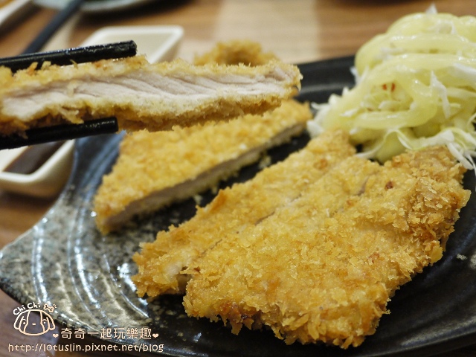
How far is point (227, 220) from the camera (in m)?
0.19
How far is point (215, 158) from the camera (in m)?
0.23
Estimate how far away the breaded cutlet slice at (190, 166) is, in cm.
24.0
